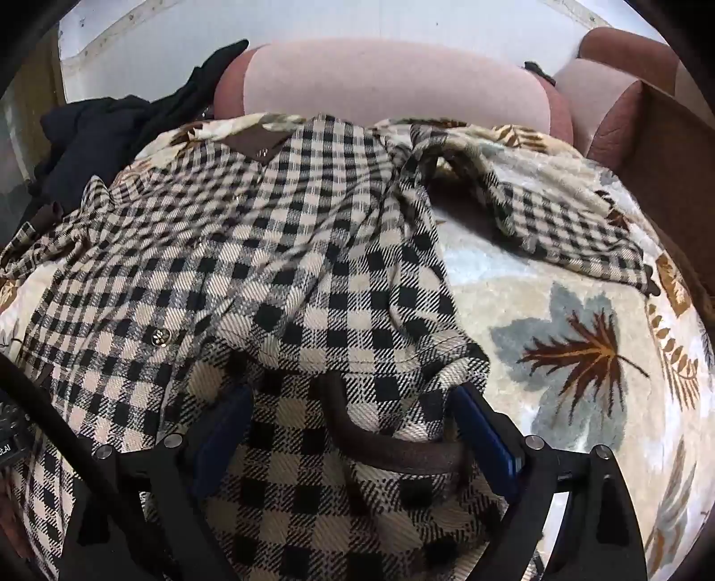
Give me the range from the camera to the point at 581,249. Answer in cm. 21.3 centimeters or so.
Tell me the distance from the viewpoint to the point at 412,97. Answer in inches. Looks like 15.6 inches.
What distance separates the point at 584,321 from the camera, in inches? About 6.4 inches.
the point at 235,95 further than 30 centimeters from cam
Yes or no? Yes.
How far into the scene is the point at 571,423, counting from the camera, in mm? Around 117 millimeters.
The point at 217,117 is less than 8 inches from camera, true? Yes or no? No.
